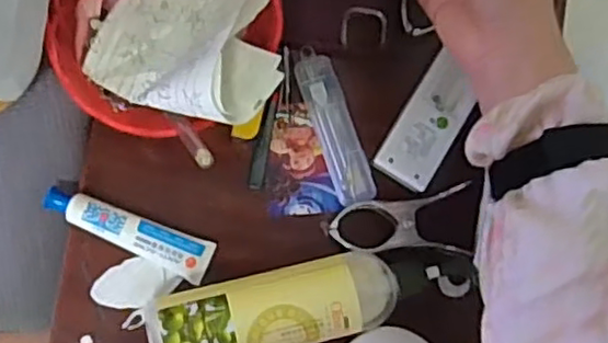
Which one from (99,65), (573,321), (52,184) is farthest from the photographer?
(52,184)

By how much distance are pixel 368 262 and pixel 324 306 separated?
0.055 metres

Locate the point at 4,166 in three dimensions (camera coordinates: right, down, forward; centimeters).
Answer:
(-21.5, -0.4, 49.8)

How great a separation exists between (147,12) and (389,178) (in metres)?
0.218

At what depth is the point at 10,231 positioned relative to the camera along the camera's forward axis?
1.788ft

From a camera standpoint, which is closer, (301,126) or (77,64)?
(77,64)

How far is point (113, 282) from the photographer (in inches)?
20.82

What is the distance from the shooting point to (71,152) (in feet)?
1.713

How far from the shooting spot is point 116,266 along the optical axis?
53.0 centimetres

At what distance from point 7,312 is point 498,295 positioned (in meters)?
0.466

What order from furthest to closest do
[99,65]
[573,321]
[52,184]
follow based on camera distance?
[52,184] > [99,65] > [573,321]

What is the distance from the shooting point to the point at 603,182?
1.123 feet

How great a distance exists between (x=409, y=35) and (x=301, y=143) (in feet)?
0.401

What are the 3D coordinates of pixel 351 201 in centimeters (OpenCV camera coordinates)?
(3.7, 2.3, 55.5)

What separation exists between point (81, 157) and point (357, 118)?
0.224 metres

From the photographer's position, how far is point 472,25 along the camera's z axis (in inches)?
16.78

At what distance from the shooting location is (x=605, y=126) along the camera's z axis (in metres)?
0.376

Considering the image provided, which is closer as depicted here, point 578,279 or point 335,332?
point 578,279

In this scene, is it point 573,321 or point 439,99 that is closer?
point 573,321

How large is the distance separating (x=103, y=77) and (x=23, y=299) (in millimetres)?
252

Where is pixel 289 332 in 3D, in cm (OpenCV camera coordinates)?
(-1.0, 11.2, 48.7)

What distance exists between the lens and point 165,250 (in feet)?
1.727

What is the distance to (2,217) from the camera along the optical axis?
53.2 centimetres
